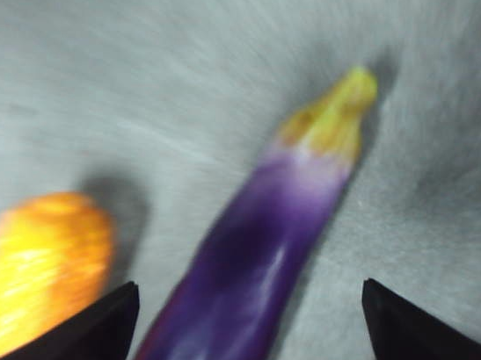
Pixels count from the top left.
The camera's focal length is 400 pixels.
**Question:** Pulling a string tight with the eggplant as the anchor and the corn as the far end, which way does it stretch in the image, right or left?
**Answer:** left

**Question:** If this picture were projected onto a screen, which side would the corn be on for the audience in front: left or right?
**Answer:** left

